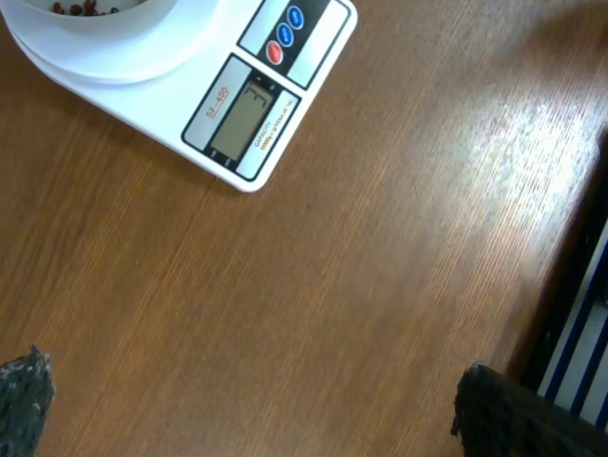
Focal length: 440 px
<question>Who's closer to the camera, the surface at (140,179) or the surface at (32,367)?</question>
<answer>The surface at (32,367).</answer>
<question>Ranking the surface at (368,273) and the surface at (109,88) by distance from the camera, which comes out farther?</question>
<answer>The surface at (368,273).</answer>
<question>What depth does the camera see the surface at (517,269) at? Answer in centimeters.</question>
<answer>33.2 centimetres.</answer>
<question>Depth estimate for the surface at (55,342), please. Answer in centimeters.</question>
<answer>26.9 centimetres.</answer>
